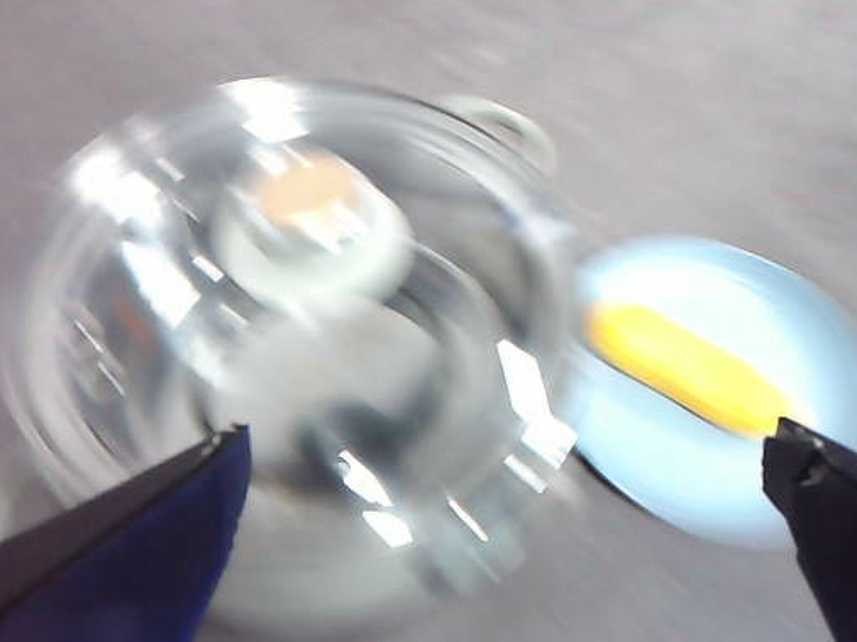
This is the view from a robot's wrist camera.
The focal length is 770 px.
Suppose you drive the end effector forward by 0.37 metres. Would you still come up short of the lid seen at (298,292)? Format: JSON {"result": false}
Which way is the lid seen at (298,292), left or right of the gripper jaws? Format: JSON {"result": "left"}
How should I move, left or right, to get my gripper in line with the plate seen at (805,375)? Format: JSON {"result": "right"}
